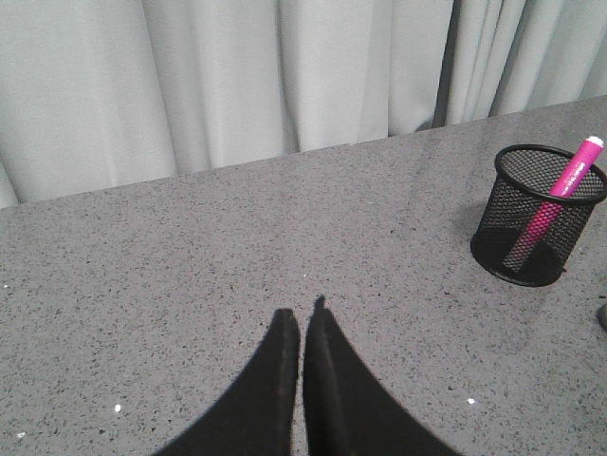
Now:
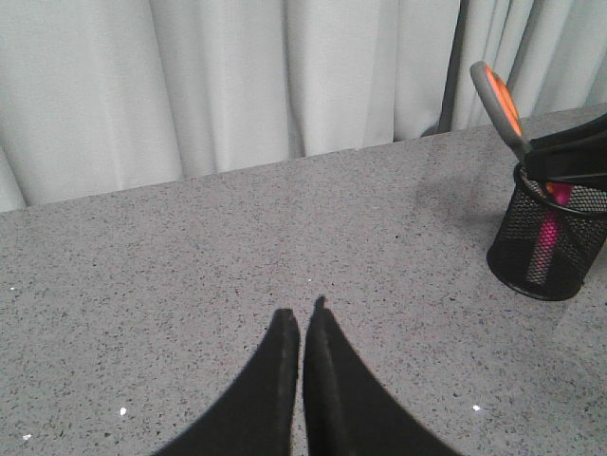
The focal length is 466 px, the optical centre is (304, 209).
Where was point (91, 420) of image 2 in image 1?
[86, 417]
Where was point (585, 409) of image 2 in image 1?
[579, 402]
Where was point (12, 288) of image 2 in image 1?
[5, 286]
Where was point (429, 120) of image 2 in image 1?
[423, 114]
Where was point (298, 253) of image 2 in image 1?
[293, 248]
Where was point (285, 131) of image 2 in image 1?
[280, 127]
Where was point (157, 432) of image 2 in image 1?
[152, 429]
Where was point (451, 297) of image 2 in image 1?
[446, 291]
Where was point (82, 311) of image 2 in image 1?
[76, 308]
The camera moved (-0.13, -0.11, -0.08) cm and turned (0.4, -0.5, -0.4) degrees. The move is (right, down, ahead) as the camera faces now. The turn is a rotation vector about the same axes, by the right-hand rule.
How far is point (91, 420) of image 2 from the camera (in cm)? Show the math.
Same point in image 1: (86, 417)
Lens distortion: small
Corrected for the turn = (86, 417) rotated by (-0.4, 0.5, 0.4) degrees = (89, 419)
Shift in x = 89 - 91 = -2 px, too small to triangulate
Depth ≈ 30.1 cm
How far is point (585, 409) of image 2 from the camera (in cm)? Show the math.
Same point in image 1: (579, 402)
Lens distortion: small
Corrected for the turn = (579, 402) rotated by (-0.4, 0.5, 0.4) degrees = (584, 409)
Shift in x = 584 - 585 = -1 px, too small to triangulate
Depth ≈ 32.0 cm
